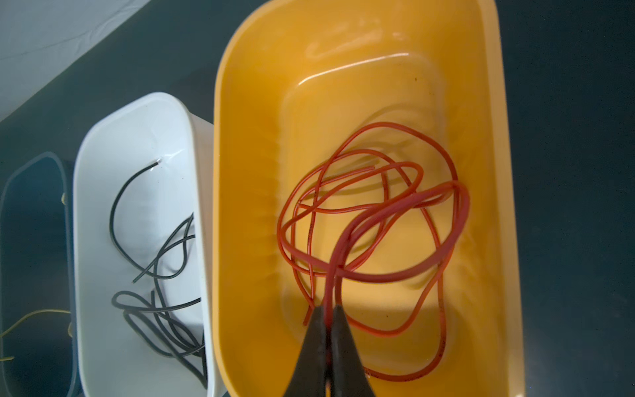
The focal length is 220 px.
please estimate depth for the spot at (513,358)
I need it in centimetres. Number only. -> 8.5
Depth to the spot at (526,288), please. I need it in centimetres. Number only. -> 13.8
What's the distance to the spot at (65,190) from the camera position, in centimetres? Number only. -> 30.2
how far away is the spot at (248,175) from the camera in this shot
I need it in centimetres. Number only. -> 16.9
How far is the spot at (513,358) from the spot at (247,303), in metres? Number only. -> 0.151
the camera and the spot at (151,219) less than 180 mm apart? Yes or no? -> No
